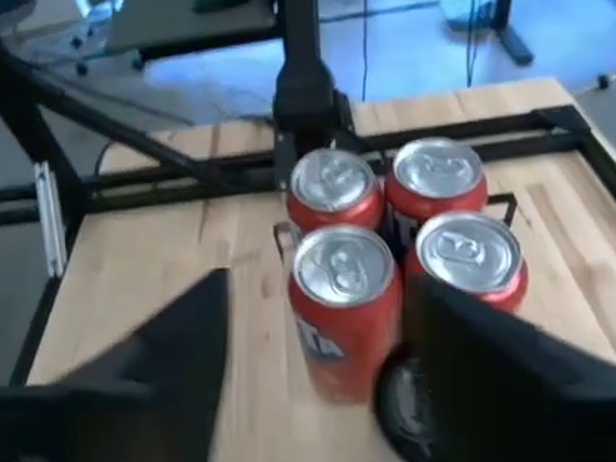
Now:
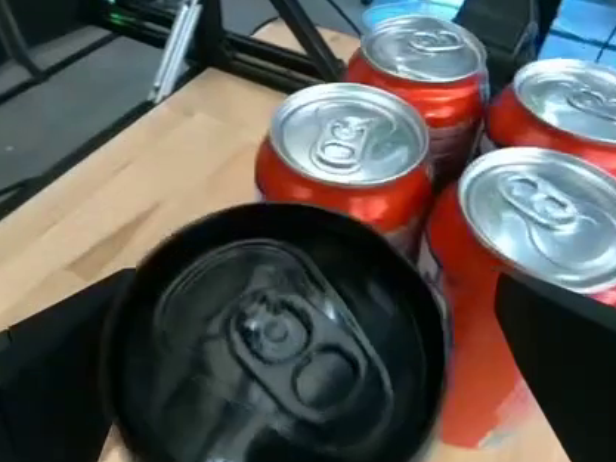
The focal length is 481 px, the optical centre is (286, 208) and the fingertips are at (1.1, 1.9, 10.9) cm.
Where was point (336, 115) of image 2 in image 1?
[327, 257]
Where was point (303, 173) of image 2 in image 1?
[338, 304]
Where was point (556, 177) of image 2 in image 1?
[455, 227]
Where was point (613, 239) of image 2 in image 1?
[501, 248]
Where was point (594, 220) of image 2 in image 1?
[487, 243]
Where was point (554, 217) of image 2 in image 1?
[471, 254]
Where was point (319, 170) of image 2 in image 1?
[345, 297]
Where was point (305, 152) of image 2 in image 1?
[329, 291]
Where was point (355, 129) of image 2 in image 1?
[346, 261]
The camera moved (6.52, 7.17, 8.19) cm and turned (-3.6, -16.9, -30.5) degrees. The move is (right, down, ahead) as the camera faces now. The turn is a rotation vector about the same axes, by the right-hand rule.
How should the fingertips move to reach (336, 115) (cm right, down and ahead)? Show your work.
Match in image 1: (327, 257)
Lens distortion: small
Corrected for the turn = (327, 257) rotated by (3.6, 16.9, 30.5) degrees = (445, 283)
Disparity in y = 283 - 115 = 168 px
Pixels from centre = 283 - 208 = 75 px
Depth = (focal length * move down - pixels from centre * move ahead) / disparity = (481 * 7.17 - 75 * 8.19) / 168 = (3448.77 - 614.25) / 168 = 2834.52 / 168 = 16.9 cm
Right of the camera = (x - centre x) * depth / focal length = (336 - 286) * 16.9 / 481 = 1.8 cm
Down from the camera = (y - centre y) * depth / focal length = (115 - 208) * 16.9 / 481 = -3.3 cm
From the fingertips = (right, down, depth) - fingertips = (1.8, -3.3, 16.9) - (1.1, 1.9, 10.9) = (0.7, -5.2, 6.0) cm
Would closing now pinch that exact spot? no
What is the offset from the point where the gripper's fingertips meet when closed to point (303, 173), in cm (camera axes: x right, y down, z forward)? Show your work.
Match in image 1: (338, 304)
Lens distortion: small
Corrected for the turn = (338, 304) rotated by (3.6, 16.9, 30.5) degrees = (429, 331)
Disparity in y = 331 - 173 = 158 px
Pixels from centre = 331 - 208 = 123 px
Depth = (focal length * move down - pixels from centre * move ahead) / disparity = (481 * 7.17 - 123 * 8.19) / 158 = (3448.77 - 1007.37) / 158 = 2441.4 / 158 = 15.5 cm
Right of the camera = (x - centre x) * depth / focal length = (303 - 286) * 15.5 / 481 = 0.5 cm
Down from the camera = (y - centre y) * depth / focal length = (173 - 208) * 15.5 / 481 = -1.1 cm
From the fingertips = (right, down, depth) - fingertips = (0.5, -1.1, 15.5) - (1.1, 1.9, 10.9) = (-0.6, -3.0, 4.6) cm
Would closing now pinch that exact spot? no
